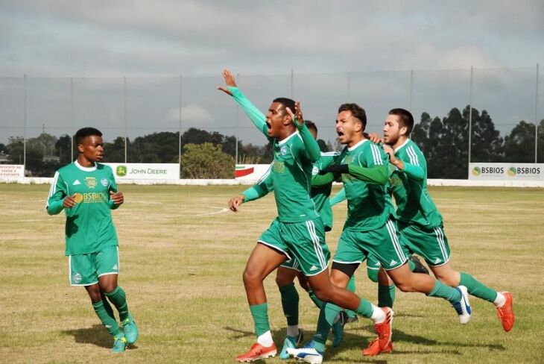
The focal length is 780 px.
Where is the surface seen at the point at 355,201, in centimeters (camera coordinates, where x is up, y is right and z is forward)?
(-20, 84, 788)

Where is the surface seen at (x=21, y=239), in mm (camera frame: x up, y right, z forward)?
(-1451, -6302, 19531)

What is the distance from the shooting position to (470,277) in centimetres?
882

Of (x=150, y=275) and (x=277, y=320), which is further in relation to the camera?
(x=150, y=275)

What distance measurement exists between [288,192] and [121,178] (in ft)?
167

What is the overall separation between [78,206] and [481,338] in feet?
15.5

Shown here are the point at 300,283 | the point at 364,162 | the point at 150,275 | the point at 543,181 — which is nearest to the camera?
the point at 364,162

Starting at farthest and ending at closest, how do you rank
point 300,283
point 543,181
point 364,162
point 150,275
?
point 543,181, point 150,275, point 300,283, point 364,162

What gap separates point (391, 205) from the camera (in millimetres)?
8344

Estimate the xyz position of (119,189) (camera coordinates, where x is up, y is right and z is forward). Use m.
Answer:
(-0.47, -9.12, 46.53)

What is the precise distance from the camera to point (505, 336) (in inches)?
350

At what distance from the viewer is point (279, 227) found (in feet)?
24.6

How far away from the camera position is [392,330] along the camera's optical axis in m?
9.27

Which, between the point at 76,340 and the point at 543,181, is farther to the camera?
the point at 543,181

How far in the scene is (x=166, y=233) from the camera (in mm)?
21188

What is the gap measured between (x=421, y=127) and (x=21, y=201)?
104ft

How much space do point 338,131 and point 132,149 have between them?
52739mm

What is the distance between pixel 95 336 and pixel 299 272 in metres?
2.48

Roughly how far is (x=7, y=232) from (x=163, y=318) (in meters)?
12.9

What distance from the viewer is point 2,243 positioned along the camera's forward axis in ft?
61.2

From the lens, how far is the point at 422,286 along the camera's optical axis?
8.06m

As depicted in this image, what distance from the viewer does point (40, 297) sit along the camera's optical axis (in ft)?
37.2
